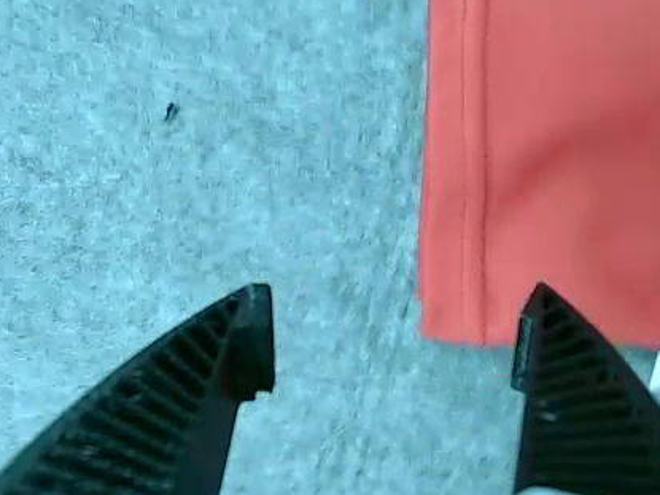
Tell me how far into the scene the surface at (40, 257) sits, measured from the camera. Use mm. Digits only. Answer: 245
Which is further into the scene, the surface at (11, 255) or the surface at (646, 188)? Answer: surface at (11, 255)
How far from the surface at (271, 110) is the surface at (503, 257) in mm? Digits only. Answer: 82
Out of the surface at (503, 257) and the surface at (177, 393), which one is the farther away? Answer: surface at (503, 257)
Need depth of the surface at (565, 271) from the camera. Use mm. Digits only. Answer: 212
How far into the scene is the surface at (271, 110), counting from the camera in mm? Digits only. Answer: 221
